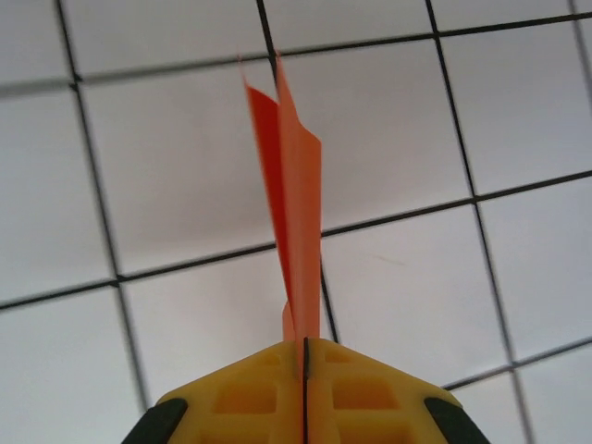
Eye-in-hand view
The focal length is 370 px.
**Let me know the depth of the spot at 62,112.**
Depth: 17.7 centimetres.

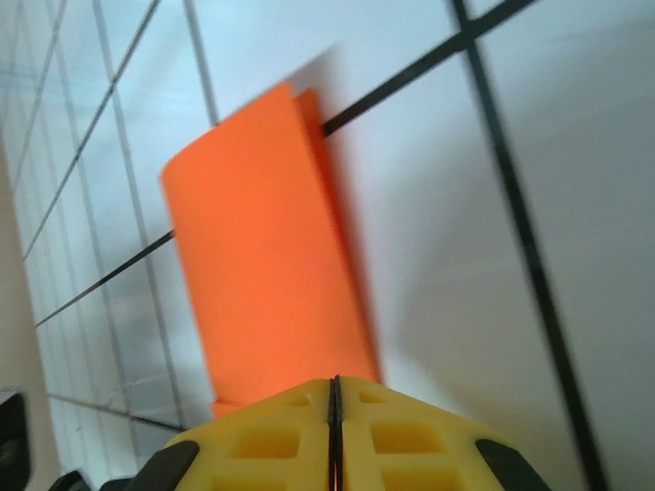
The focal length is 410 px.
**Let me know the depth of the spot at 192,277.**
Depth: 17.2 centimetres.

